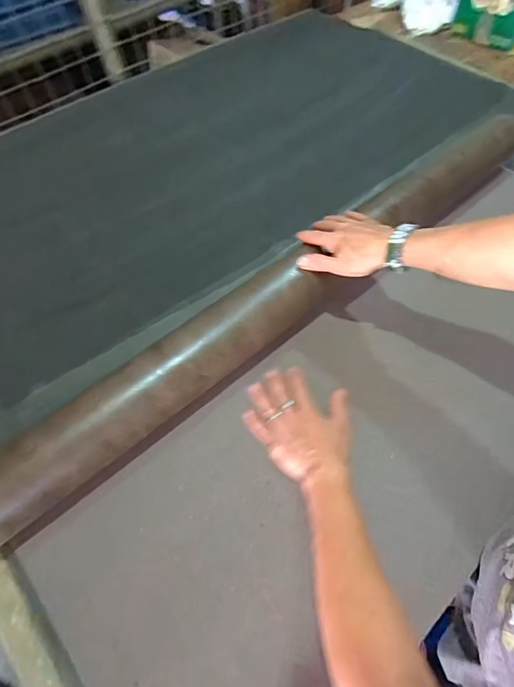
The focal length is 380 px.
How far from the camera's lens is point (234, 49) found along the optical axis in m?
1.11

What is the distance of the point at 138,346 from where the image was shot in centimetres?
63.1

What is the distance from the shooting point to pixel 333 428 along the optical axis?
507 mm

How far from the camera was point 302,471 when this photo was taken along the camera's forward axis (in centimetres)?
48.3

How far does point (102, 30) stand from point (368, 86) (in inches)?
27.26

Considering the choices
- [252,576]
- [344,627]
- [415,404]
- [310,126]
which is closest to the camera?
[344,627]

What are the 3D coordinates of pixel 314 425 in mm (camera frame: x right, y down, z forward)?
(79, 116, 510)

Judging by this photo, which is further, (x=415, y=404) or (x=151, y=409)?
(x=415, y=404)

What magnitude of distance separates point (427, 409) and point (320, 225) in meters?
0.33

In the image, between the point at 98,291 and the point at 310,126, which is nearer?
the point at 98,291

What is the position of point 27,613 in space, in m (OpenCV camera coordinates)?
(-0.264, 0.315, 0.432)

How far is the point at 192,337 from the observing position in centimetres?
53.5

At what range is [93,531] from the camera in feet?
1.56

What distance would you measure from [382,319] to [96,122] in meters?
0.87

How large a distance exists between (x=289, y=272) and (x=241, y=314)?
10.1 cm

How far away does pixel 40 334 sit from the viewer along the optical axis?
0.68 m

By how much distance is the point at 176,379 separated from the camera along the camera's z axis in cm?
50.6

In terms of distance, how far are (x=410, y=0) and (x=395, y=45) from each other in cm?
18.9

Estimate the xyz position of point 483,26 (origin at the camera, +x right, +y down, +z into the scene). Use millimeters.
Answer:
(654, -896, 1144)

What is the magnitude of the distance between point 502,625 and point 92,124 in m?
1.22

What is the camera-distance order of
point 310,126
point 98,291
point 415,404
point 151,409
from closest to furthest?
point 151,409 → point 415,404 → point 98,291 → point 310,126

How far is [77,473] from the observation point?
1.509 feet

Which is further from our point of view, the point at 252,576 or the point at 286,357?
the point at 286,357
